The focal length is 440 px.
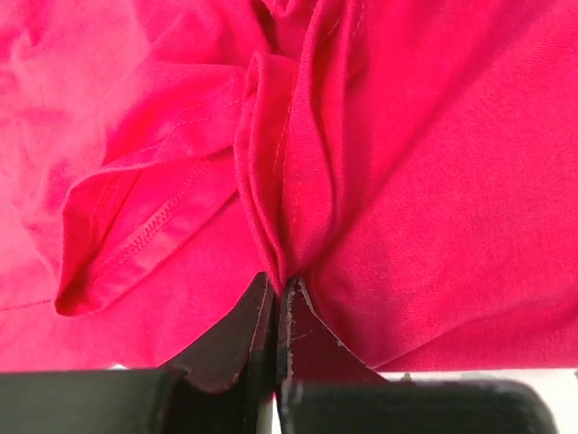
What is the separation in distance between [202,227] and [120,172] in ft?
0.139

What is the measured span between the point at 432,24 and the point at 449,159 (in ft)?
0.154

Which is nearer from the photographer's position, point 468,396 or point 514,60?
point 468,396

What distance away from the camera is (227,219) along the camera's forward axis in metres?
0.182

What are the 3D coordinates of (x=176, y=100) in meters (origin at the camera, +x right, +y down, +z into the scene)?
(-0.044, -0.045, 0.170)

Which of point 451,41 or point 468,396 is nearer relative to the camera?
point 468,396

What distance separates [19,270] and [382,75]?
202 mm

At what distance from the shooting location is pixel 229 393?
49 millimetres

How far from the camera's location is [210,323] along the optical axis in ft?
0.627

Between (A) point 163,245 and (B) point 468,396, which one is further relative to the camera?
(A) point 163,245

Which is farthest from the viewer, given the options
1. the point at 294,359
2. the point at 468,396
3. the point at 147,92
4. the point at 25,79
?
the point at 25,79

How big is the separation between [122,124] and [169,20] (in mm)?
47

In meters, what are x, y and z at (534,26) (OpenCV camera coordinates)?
(0.078, -0.060, 0.133)

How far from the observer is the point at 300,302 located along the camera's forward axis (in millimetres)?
114

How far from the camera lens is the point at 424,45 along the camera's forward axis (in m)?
0.146

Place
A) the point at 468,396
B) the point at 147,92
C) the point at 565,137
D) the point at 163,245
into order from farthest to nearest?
the point at 163,245 → the point at 147,92 → the point at 565,137 → the point at 468,396

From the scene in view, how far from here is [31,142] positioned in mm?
222

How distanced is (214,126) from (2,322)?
16.8 centimetres

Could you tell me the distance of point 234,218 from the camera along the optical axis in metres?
0.180

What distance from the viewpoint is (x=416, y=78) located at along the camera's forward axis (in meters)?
0.146

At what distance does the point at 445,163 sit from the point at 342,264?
4.8 cm

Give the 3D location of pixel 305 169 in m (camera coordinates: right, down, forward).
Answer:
(0.006, -0.016, 0.143)

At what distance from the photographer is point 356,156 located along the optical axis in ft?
0.491
